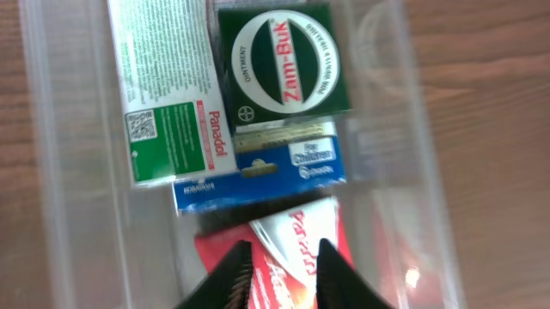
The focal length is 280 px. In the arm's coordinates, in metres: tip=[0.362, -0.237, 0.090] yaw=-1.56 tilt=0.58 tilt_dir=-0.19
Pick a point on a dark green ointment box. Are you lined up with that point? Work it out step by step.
Dark green ointment box: pixel (281, 52)
Where the gripper would land: (262, 229)
Offset right in the image ≈ 0.007 m
Offset up in the image ≈ 0.089 m
Image right, in the arm's axes = (cos(yaw), sin(yaw)) = (cos(-1.56), sin(-1.56)) = (0.011, -1.000)
Image up, in the arm's axes = (-sin(yaw), cos(yaw)) = (1.000, 0.011)
Move = offset right × image right + offset up × image up = 0.007 × (0.011, -1.000) + 0.089 × (1.000, 0.011) = (0.089, -0.006) m
Goal = tip + move = (0.362, -0.237) + (0.089, -0.006) = (0.451, -0.243) m
Distance to move = √(0.089² + (-0.006)²) = 0.089 m
Lined up (within 0.02 m)? 0.089 ≥ 0.02, so no
